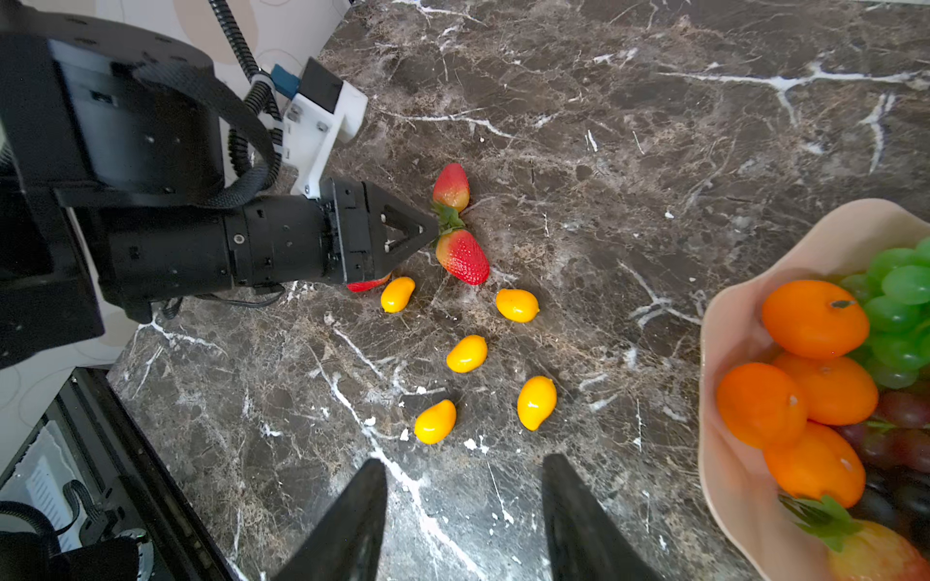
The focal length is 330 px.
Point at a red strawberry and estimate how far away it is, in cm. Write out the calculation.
Location: (450, 190)
Opposite edges: (446, 205), (462, 167)
Apparent span = sqrt((462 - 446)^2 + (205 - 167)^2) = 41 px
Actual span: about 4.5 cm
Distance = focal length * actual span / apparent span = 330 * 4.5 / 41 = 36.2 cm
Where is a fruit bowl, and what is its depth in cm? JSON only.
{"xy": [734, 477], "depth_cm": 18.3}
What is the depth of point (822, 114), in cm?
27.1
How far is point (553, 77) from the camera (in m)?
0.370
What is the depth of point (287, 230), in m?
0.206
